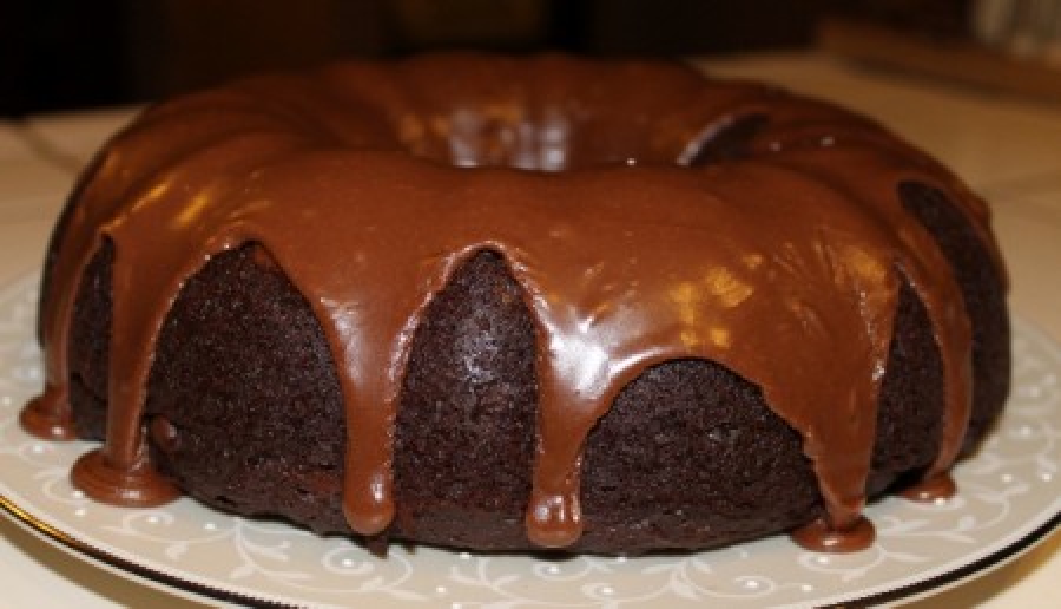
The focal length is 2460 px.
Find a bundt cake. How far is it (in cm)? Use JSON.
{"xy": [524, 310], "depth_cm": 62.2}
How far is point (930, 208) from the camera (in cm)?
70.3
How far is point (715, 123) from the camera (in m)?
0.778
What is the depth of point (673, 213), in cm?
63.6
